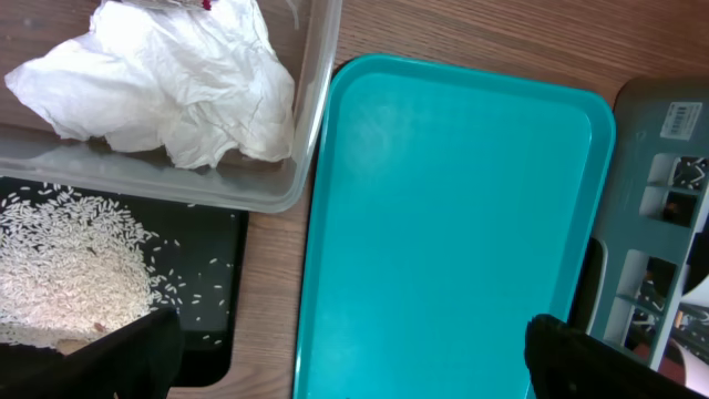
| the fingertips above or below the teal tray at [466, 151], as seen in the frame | below |
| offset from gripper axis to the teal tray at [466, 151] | 4.3 inches right, 1.6 inches down |
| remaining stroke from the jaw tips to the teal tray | 10.6 inches |
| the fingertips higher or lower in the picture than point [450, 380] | higher |
